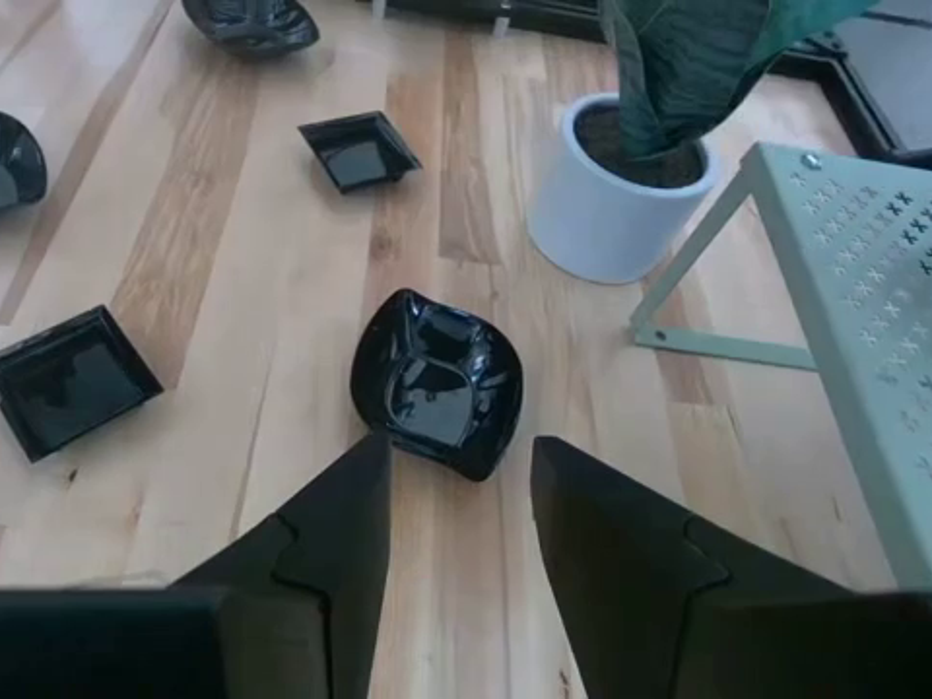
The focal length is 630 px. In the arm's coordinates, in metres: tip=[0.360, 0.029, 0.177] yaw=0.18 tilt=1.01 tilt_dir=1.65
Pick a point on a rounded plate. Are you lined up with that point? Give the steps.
Rounded plate: pixel (441, 381)
Spot straight below the gripper: (359, 673)
Offset right in the image ≈ 0.033 m
Offset up in the image ≈ 0.130 m
Image right, in the arm's axes = (cos(yaw), sin(yaw)) = (cos(0.18), sin(0.18)) = (0.984, 0.179)
Image up, in the arm's axes = (-sin(yaw), cos(yaw)) = (-0.179, 0.984)
Move = offset right * image right + offset up * image up = 0.033 * (0.984, 0.179) + 0.130 * (-0.179, 0.984) = (0.009, 0.134) m
Goal = tip + move = (0.360, 0.029) + (0.009, 0.134) = (0.369, 0.163) m
Length of the move = sqrt(0.009^2 + 0.134^2) = 0.134 m
Lined up (within 0.02 m)? 0.134 >= 0.02, so no
